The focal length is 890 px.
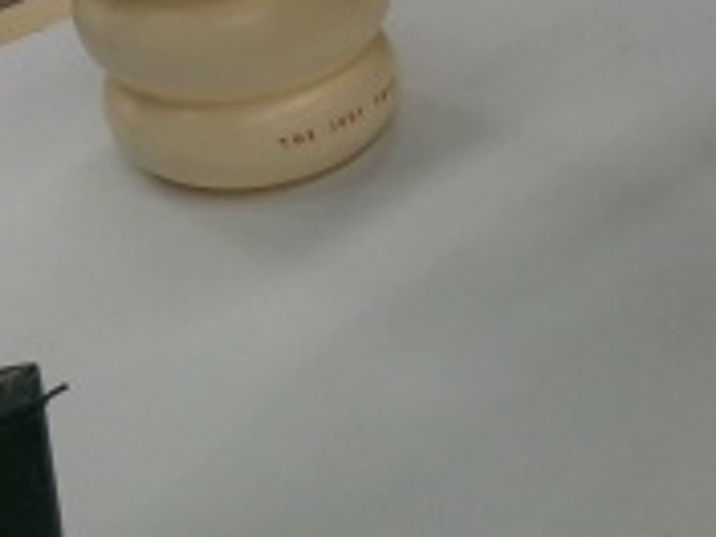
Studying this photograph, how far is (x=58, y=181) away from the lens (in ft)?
1.05

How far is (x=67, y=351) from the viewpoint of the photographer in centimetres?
25.2

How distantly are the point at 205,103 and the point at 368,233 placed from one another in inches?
2.52

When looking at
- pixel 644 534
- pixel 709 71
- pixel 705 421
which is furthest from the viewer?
pixel 709 71

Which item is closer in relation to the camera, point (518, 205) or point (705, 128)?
point (518, 205)

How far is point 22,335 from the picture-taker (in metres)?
0.26

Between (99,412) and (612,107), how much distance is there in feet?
0.68

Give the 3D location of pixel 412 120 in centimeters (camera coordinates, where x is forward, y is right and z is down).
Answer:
(32.9, 2.1, -5.4)

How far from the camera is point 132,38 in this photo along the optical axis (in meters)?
0.27

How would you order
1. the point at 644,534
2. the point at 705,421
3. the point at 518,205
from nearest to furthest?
the point at 644,534, the point at 705,421, the point at 518,205

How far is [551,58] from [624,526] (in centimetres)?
21.8

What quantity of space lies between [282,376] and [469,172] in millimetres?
106

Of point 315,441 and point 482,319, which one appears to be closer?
point 315,441

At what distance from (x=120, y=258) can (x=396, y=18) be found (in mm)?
180

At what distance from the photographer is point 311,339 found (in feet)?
0.80

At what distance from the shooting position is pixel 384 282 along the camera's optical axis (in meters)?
0.26

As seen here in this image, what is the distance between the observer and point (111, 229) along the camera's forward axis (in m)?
0.29

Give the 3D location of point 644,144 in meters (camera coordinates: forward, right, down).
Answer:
(0.302, 0.098, -0.042)

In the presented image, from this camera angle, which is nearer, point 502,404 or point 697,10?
point 502,404

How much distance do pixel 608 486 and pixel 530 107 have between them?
170mm

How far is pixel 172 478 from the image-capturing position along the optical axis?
0.699 feet

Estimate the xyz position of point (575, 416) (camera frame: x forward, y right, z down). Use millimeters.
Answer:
(214, 54, 37)

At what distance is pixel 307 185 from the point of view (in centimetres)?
30.3
